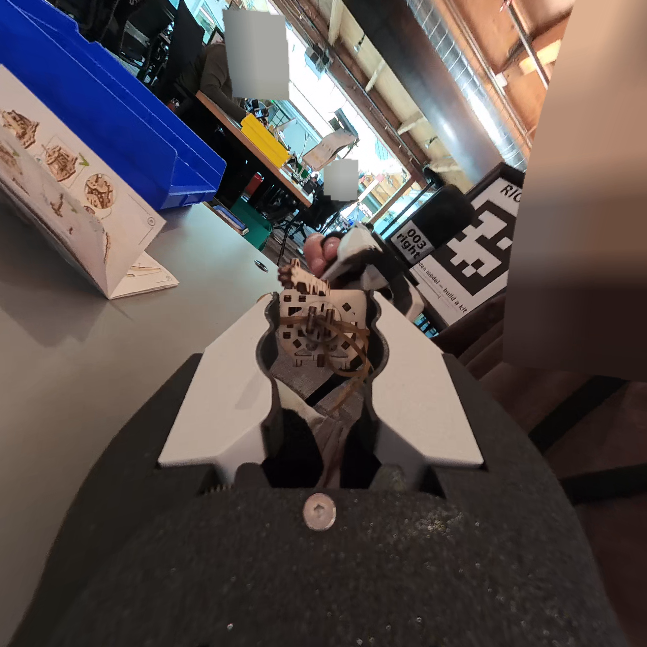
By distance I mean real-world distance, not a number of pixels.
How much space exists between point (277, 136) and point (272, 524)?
3132 millimetres

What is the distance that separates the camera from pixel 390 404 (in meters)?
0.08

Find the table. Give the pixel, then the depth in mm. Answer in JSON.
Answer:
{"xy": [105, 350], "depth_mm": 204}

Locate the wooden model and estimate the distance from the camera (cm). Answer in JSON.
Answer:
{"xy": [320, 324], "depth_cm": 13.5}

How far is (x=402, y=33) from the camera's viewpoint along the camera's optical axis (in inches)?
121.08

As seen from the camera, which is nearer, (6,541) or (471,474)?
(471,474)

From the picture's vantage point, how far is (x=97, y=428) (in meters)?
0.17

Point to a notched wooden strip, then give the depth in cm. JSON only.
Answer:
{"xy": [304, 276], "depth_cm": 14.4}

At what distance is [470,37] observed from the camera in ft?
9.17

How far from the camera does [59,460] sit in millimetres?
145

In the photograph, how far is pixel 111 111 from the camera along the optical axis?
1.009 feet

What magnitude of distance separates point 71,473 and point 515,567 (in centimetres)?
19.8

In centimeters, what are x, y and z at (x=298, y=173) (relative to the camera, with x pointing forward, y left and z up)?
(264.8, 24.2, 146.1)

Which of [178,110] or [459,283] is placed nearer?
[459,283]

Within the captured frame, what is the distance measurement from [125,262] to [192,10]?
23.310 feet

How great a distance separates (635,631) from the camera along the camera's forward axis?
134 millimetres

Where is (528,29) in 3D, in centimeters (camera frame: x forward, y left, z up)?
(287.1, -217.2, 310.9)

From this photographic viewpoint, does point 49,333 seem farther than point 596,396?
No

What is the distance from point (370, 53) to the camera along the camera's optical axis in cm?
493.5

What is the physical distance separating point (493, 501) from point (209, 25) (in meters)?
7.34
